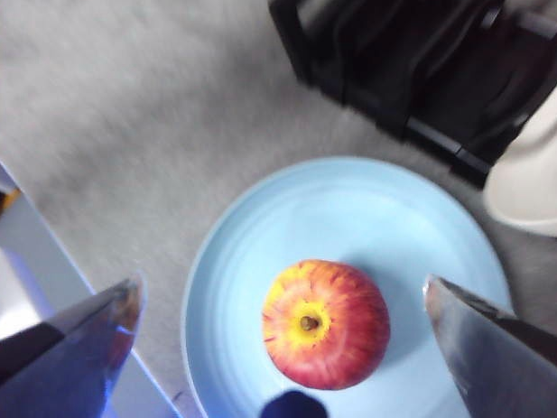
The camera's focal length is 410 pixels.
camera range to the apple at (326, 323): 20.1 cm.
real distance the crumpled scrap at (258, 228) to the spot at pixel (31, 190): Not in the image.
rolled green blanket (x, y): Not visible.
